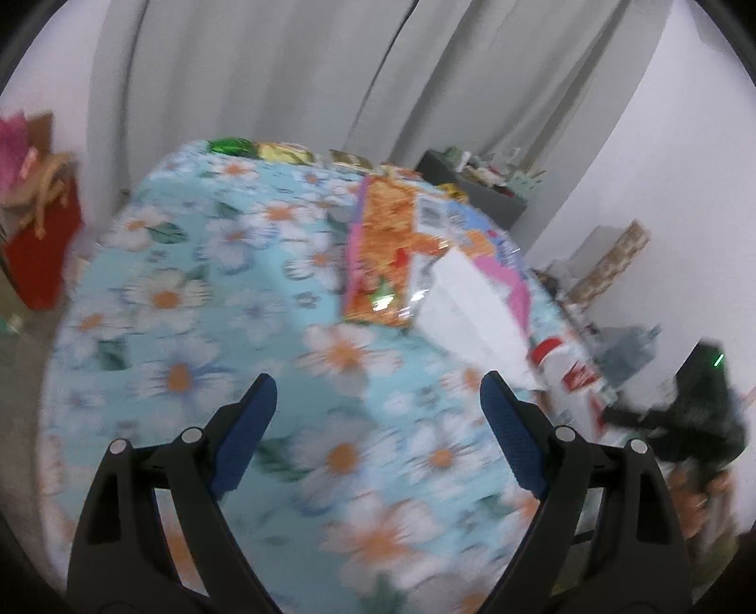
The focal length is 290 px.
Does the snack bag at (x=397, y=231) measure less than 4 centimetres from side to side? Yes or no? -> no
Need depth of the blue floral cloth at (x=379, y=495) from the camera. [cm] Roughly is fine. -> approximately 13 centimetres
What depth does the camera see the snack bag at (x=397, y=231) at in cm? Roughly is fine. -> approximately 24 centimetres
